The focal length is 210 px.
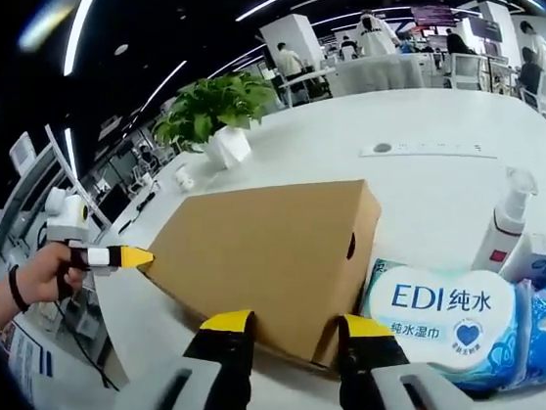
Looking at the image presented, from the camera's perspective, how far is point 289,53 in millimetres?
4170

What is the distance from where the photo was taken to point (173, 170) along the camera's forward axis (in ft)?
3.889

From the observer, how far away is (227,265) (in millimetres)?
161

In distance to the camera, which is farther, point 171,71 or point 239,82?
point 171,71

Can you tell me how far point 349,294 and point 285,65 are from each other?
18.357ft

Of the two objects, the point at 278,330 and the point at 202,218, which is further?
the point at 202,218

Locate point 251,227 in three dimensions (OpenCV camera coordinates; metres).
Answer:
(-0.018, 0.020, 0.179)

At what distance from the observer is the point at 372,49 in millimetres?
1685

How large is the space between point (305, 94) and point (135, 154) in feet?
16.429

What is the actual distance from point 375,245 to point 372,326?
154 millimetres

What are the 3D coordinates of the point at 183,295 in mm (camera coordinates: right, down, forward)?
(-83, 79, 162)

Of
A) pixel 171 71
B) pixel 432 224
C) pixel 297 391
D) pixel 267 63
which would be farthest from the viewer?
pixel 267 63

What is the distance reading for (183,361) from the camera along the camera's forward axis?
0.057 meters

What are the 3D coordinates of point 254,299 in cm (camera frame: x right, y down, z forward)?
(-1.3, 6.2, 12.6)

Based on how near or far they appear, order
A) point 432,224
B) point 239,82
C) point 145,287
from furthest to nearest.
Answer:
point 239,82 > point 145,287 > point 432,224

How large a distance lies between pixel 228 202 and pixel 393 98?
0.727 meters

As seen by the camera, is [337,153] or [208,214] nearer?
[208,214]

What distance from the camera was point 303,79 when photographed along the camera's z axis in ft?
10.071

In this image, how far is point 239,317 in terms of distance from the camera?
0.334ft

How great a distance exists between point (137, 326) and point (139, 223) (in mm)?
568

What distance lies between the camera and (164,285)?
186 mm

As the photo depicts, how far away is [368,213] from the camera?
15.4 centimetres

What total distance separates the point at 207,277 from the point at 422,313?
0.165 metres
